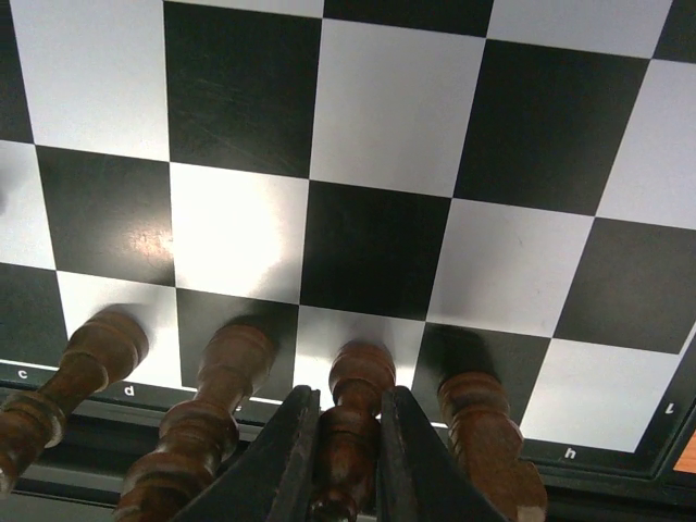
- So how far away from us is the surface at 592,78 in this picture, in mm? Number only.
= 82
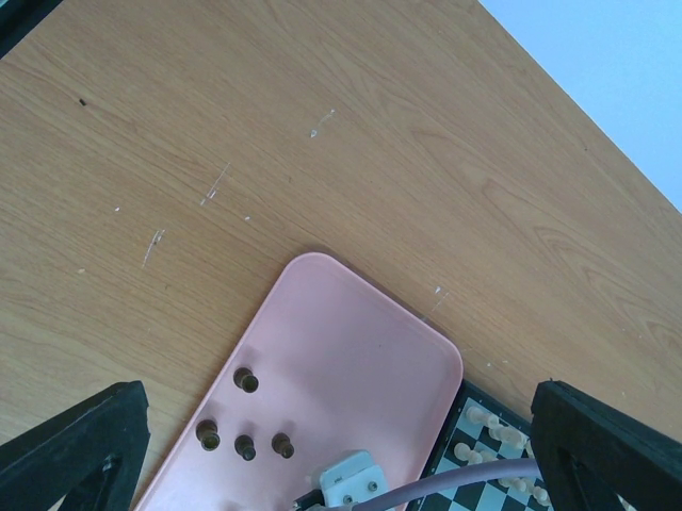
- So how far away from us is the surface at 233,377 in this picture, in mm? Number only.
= 348
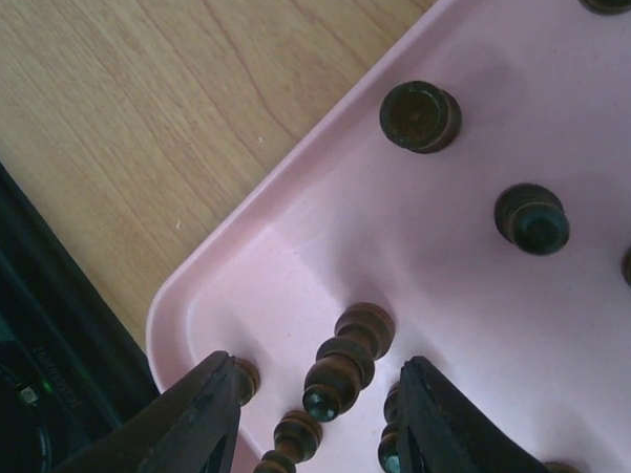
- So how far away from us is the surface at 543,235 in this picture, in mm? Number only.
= 79
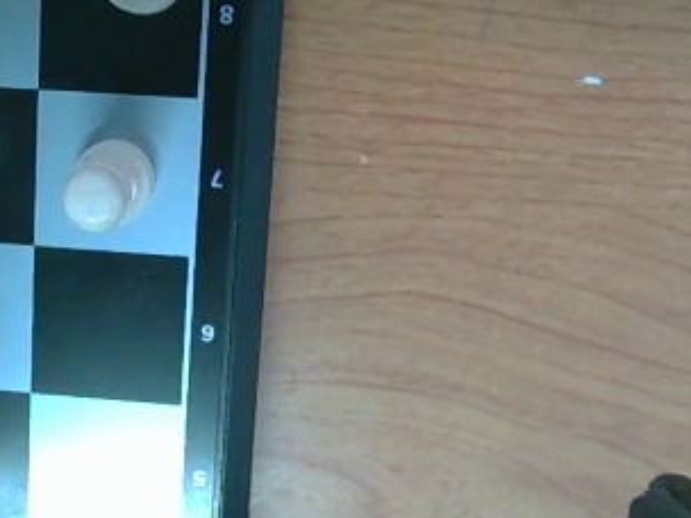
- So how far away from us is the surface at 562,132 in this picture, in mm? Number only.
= 194
